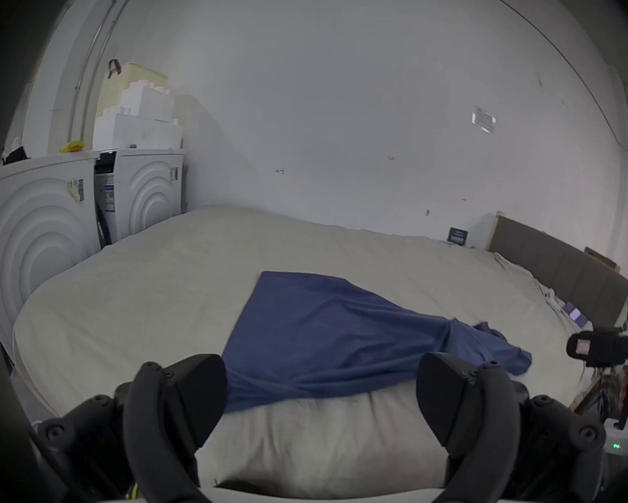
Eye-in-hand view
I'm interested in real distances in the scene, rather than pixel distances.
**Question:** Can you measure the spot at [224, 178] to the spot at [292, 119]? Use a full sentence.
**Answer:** distance from the spot at [224, 178] to the spot at [292, 119] is roughly 0.549 m

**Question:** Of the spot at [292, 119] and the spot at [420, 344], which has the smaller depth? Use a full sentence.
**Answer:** Comparing the spot at [292, 119] with the spot at [420, 344], the nearer to the camera is the spot at [420, 344].

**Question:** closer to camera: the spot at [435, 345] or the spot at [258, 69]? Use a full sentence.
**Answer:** Of the spot at [435, 345] and the spot at [258, 69], the shallower in depth is the spot at [435, 345].

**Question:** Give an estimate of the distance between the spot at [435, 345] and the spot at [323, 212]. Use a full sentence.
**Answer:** A string stretched from the spot at [435, 345] to the spot at [323, 212] would measure 1.058 m.

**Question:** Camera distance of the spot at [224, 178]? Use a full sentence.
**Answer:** In camera coordinates, the spot at [224, 178] has a depth of 1.251 m.

